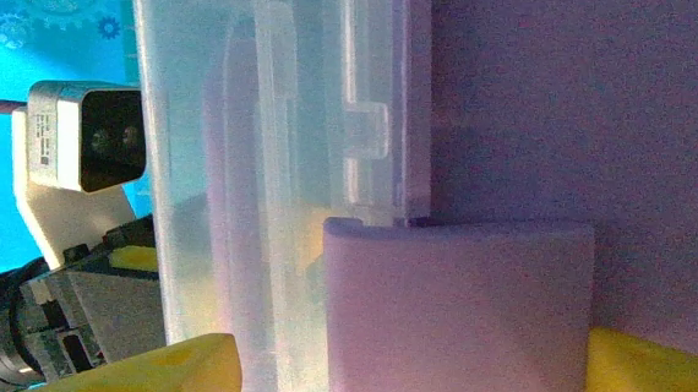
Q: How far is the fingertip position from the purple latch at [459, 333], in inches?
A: 0.7 in
